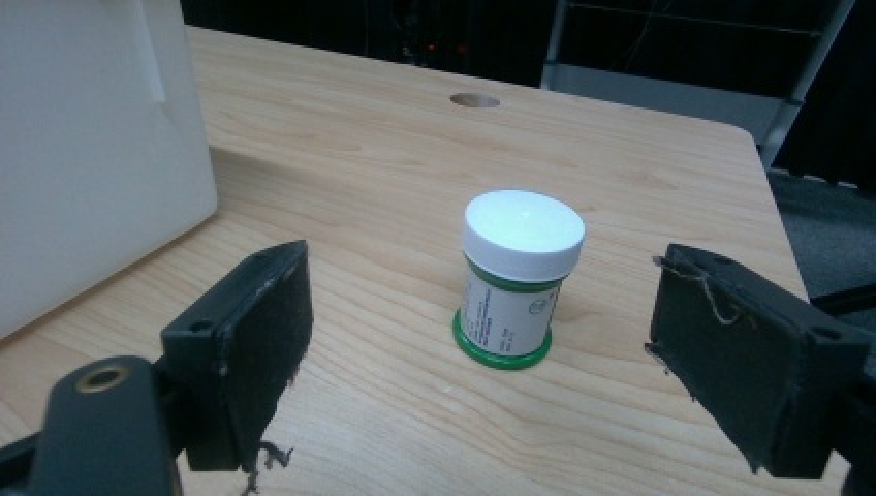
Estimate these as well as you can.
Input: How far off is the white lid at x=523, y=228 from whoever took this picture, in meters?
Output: 0.147 meters from the camera.
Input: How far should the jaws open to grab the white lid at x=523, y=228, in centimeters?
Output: My estimate is 3.7 centimeters.
